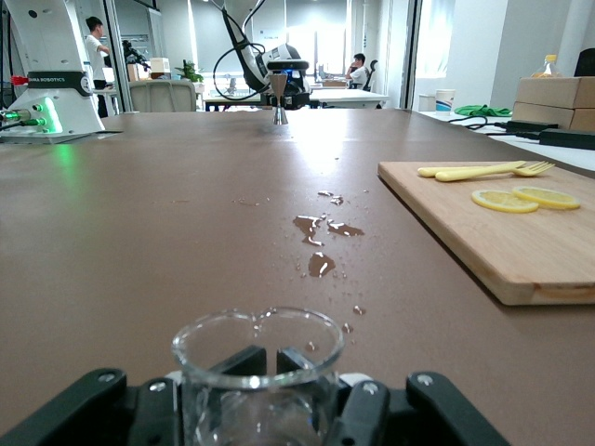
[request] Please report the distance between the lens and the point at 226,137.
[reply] Its depth is about 86.3 cm.
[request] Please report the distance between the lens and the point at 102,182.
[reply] Its depth is about 50.4 cm.
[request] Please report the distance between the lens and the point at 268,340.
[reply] Its depth is about 14.6 cm.
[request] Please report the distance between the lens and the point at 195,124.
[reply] Its depth is about 112.5 cm.
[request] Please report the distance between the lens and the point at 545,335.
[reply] Its depth is about 19.8 cm.
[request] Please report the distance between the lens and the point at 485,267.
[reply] Its depth is about 23.8 cm.
